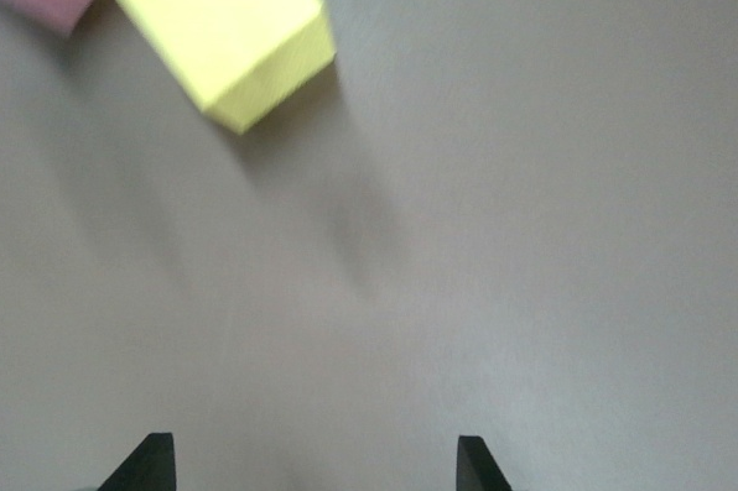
Would pushing the pink block at (57, 3) toward the yellow block at (240, 41) send it rightward in this image? Yes
A tight bounding box around the pink block at (57, 3) must grow to also include the yellow block at (240, 41). Which side edge has to be pushed outward, the left or right one? Right
